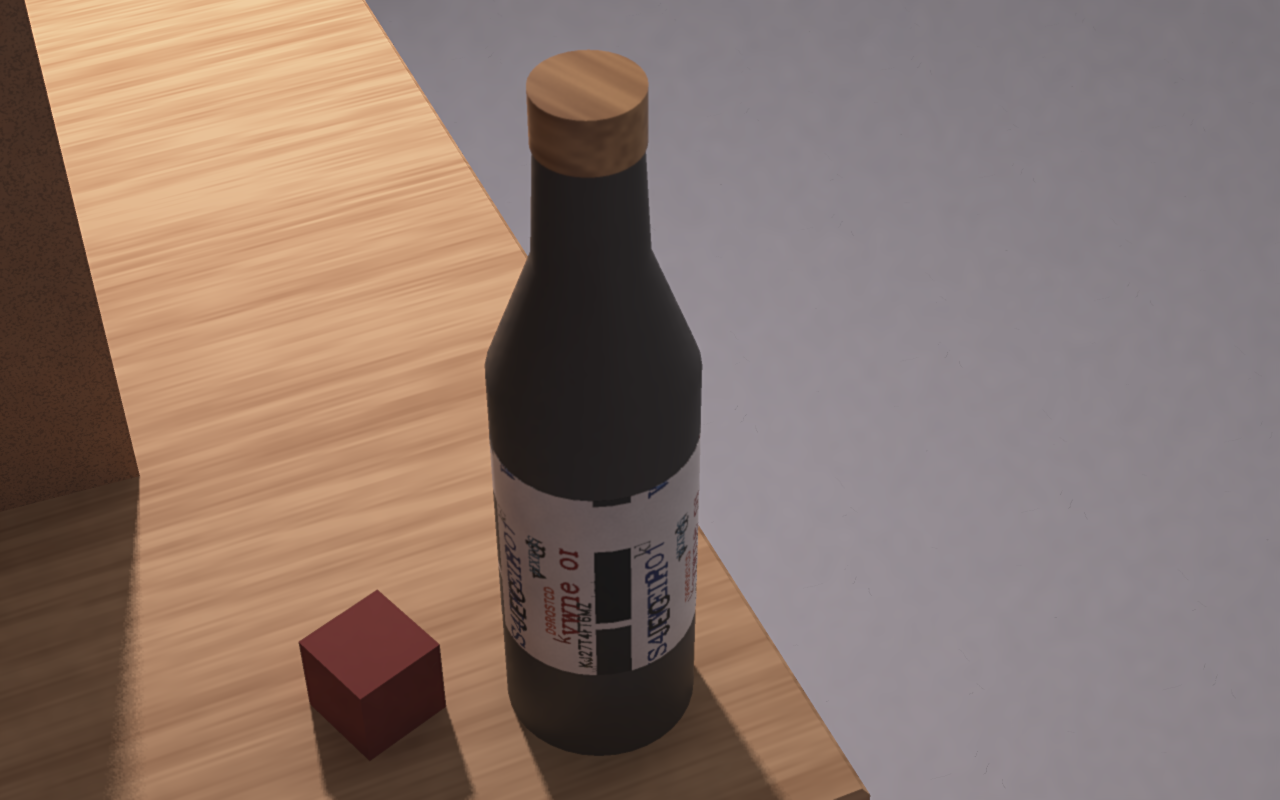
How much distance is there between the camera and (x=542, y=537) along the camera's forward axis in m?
0.574

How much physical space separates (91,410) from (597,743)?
212 mm

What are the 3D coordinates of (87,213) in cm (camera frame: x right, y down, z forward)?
(-22.5, -7.6, 83.4)

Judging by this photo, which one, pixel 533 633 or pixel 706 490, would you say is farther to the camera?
pixel 706 490

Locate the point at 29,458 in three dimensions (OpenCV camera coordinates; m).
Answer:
(-0.209, 0.020, 0.703)

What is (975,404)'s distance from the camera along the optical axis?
1667 millimetres

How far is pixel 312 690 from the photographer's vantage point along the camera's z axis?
64.4cm

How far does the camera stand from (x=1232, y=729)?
4.690 ft

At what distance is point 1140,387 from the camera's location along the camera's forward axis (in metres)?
1.682

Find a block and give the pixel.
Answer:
(373, 674)

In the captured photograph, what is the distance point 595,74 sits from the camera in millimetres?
503

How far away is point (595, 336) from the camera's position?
531mm

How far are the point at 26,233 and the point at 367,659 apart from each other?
6.76 inches

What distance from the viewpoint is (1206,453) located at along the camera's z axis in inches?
64.02

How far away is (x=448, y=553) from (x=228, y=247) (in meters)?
0.192

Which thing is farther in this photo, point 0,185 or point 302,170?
point 302,170

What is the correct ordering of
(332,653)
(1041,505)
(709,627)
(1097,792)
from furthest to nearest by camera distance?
(1041,505) > (1097,792) > (709,627) > (332,653)

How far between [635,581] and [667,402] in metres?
0.064
